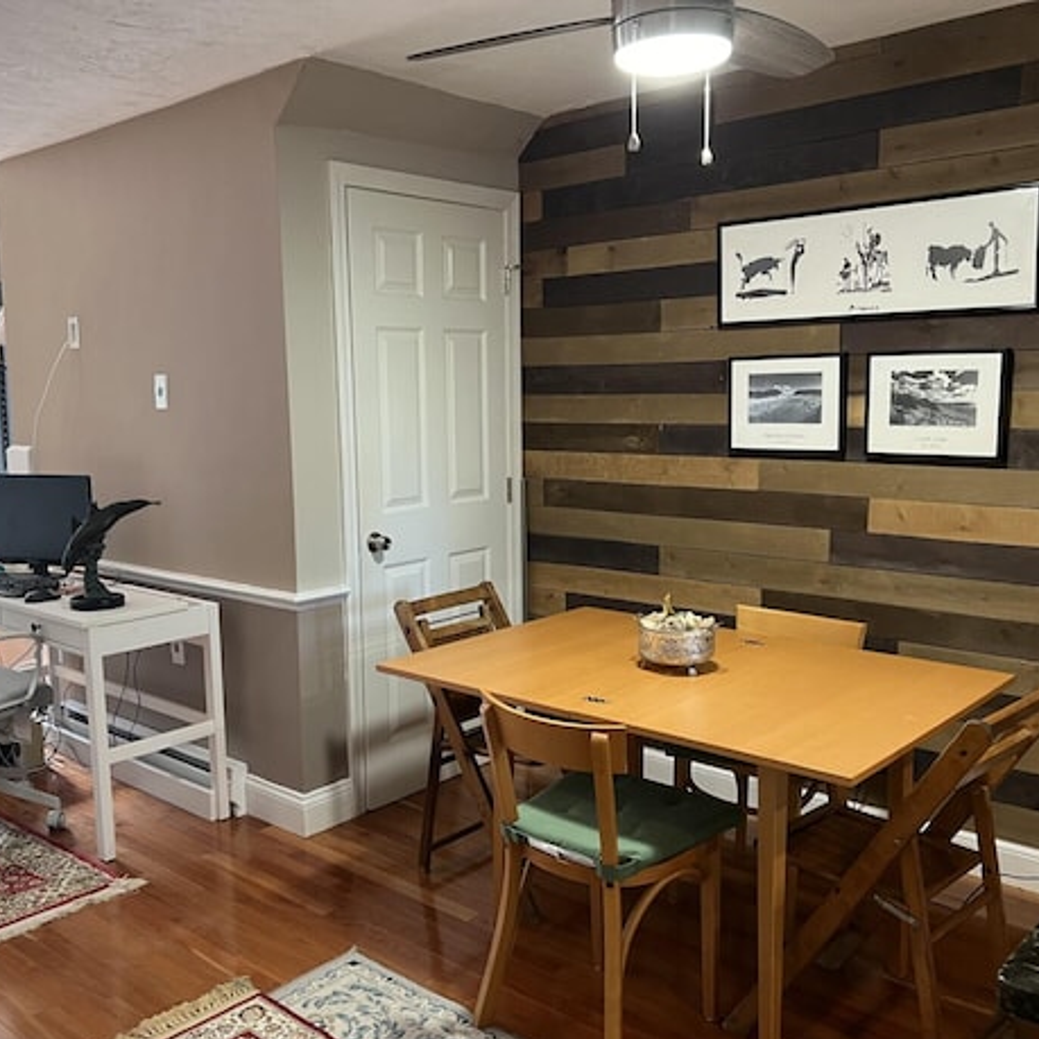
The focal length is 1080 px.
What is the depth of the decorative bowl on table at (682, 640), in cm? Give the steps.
Edges: (637, 635), (716, 635)
Actual size ≈ 19.5 cm
Size in pixels = 716 - 637 = 79 px
Depth = focal length · actual size / size in pixels = 1080 · 19.5 / 79 = 266.6 cm
